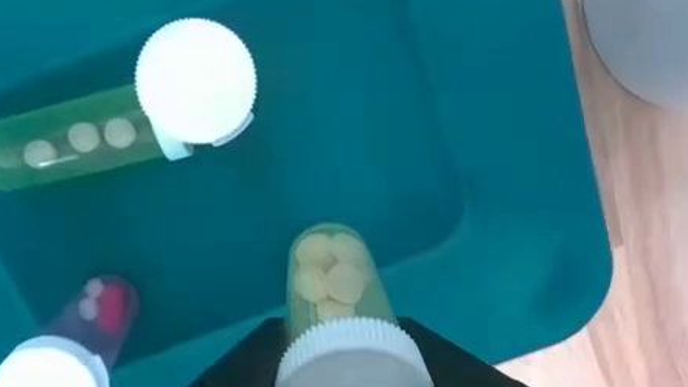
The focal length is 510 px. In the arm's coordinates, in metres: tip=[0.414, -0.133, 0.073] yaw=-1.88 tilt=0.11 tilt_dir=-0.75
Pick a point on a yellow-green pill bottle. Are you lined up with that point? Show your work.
Yellow-green pill bottle: at (333, 303)
Where the gripper would land: (342, 336)
Offset right in the picture ≈ -0.004 m
Offset up in the picture ≈ 0.012 m
Picture right, in the arm's axes = (cos(yaw), sin(yaw)) = (cos(-1.88), sin(-1.88)) = (-0.304, -0.953)
Picture up, in the arm's axes = (-sin(yaw), cos(yaw)) = (0.953, -0.304)
Move = offset right · picture right + offset up · picture up = -0.004 · (-0.304, -0.953) + 0.012 · (0.953, -0.304) = (0.013, 0.000) m
Target = tip + move = (0.414, -0.133) + (0.013, 0.000) = (0.427, -0.133) m
Distance to move = √(0.013² + 0.000²) = 0.013 m
Lined up (within 0.02 m)? 0.013 < 0.02, so yes
